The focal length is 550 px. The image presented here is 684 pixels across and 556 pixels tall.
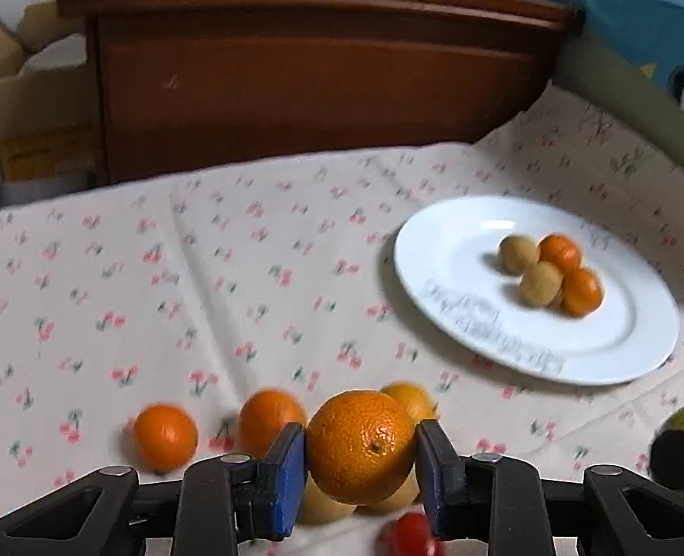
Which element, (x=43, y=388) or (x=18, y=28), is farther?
(x=18, y=28)

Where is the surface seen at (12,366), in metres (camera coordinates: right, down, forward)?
(-0.182, 0.047, 0.262)

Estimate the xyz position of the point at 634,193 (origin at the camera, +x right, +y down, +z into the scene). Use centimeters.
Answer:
(25.1, -7.6, 42.6)

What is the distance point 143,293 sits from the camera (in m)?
0.321

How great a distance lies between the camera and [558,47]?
0.523 metres

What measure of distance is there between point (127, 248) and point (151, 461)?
0.179 metres

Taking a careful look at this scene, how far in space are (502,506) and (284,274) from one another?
27.8 centimetres

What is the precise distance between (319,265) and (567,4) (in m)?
0.391

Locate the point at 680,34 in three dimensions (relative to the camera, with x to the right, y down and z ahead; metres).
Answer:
(0.280, -0.209, 0.366)

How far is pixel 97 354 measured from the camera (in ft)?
0.915

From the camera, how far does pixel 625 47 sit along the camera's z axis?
430 millimetres

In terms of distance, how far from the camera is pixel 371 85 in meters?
0.494

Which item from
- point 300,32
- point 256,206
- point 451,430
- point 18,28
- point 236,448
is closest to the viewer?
point 236,448

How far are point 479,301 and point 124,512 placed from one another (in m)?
0.289

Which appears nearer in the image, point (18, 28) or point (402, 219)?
point (402, 219)

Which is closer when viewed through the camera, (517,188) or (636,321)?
(636,321)

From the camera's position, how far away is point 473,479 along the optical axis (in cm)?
10.7

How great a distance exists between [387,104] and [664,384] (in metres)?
0.353

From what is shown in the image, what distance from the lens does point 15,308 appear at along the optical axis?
29.7 centimetres

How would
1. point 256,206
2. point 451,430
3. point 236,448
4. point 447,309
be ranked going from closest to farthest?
point 236,448
point 451,430
point 447,309
point 256,206

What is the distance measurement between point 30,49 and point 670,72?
2.771 ft

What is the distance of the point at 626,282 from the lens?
371 millimetres

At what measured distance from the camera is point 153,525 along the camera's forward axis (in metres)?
0.089
